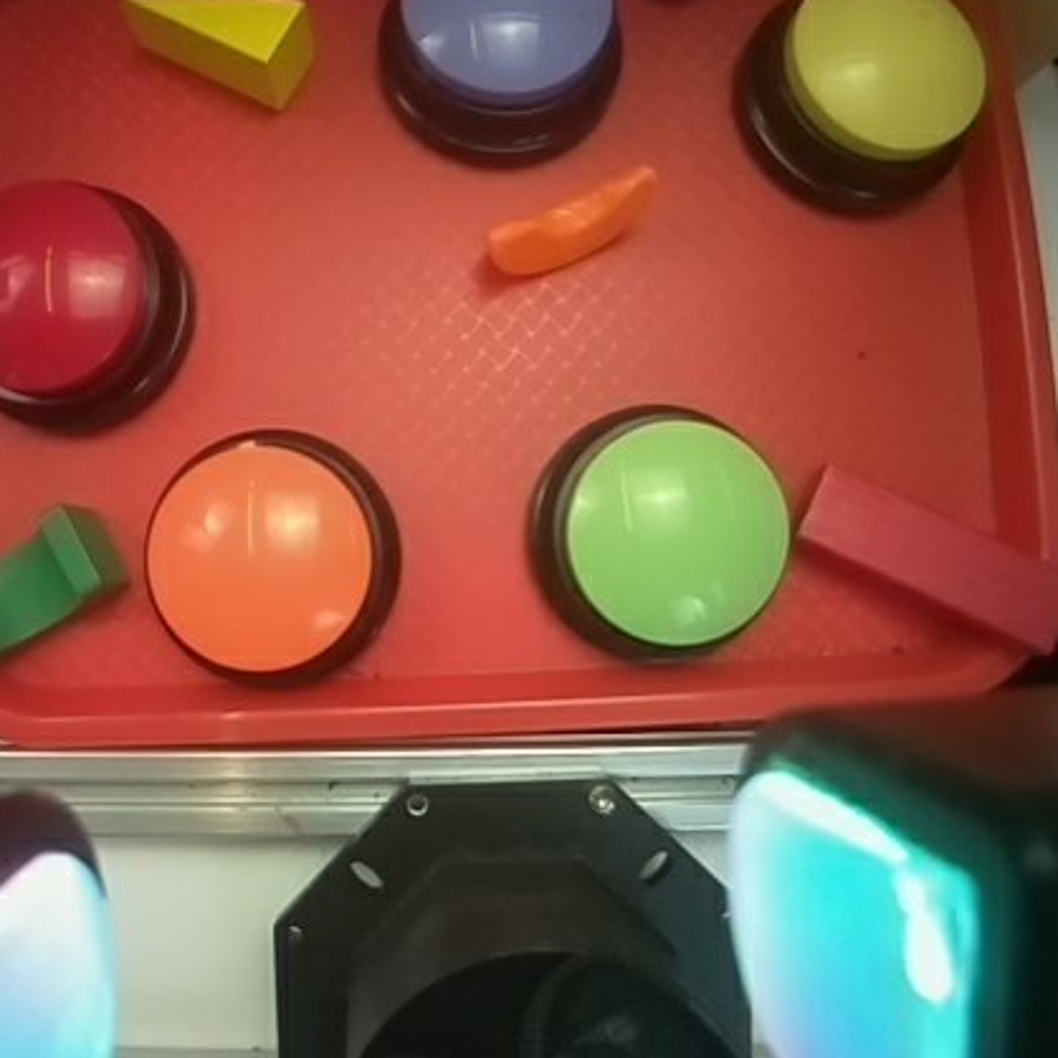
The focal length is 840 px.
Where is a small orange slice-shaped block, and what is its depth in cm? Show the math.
Position in the image: (570, 218)
Edges: (492, 263), (651, 196)
Span in pixels = √((651 - 492)² + (263 - 196)²) = 173 px
Physical span ≈ 6.0 cm
Depth = focal length · physical span / span in pixels = 840 · 6.0 / 173 = 29.1 cm
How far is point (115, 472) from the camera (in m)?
0.292
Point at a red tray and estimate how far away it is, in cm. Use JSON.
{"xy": [423, 684], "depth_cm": 28.7}
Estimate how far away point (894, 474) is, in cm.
29.6
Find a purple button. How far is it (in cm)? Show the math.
Position in the image: (502, 18)
Edges: (383, 44), (618, 44)
Span in pixels = 618 - 383 = 235 px
Physical span ≈ 8.1 cm
Depth = focal length · physical span / span in pixels = 840 · 8.1 / 235 = 29.0 cm
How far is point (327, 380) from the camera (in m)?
0.294
